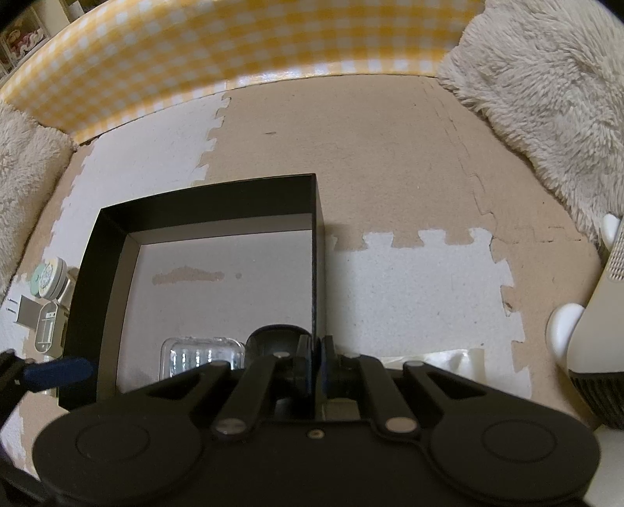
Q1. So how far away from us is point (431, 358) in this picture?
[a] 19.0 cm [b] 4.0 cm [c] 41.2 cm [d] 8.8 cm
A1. [a] 19.0 cm

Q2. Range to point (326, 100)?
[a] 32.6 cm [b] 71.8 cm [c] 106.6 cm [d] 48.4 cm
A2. [a] 32.6 cm

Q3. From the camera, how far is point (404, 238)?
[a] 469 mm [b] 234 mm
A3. [b] 234 mm

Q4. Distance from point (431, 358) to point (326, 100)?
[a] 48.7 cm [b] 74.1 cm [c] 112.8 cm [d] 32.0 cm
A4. [d] 32.0 cm

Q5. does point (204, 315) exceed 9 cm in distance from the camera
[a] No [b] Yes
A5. [b] Yes

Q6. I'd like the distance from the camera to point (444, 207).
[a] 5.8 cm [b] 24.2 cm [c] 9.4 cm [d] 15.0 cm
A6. [b] 24.2 cm

